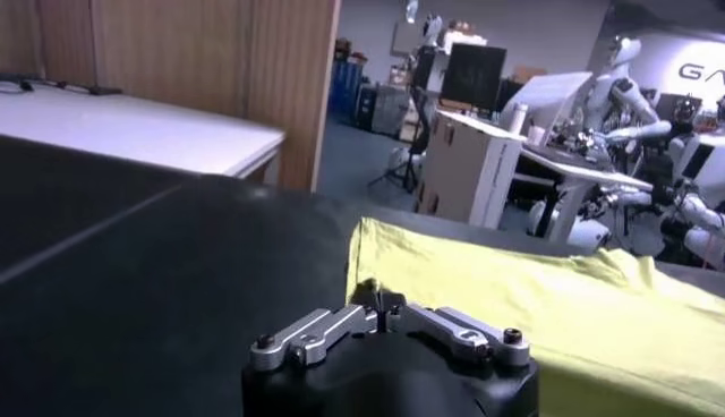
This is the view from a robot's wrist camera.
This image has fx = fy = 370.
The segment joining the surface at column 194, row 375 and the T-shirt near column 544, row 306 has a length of 0.4 m.
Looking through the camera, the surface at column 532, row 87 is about 2.8 m away.
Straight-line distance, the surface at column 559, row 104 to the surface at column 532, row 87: 0.6 m.
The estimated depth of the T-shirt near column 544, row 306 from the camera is 0.4 m.
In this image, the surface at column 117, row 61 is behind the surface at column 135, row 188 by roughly 0.7 m.
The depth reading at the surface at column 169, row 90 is 1.3 m.
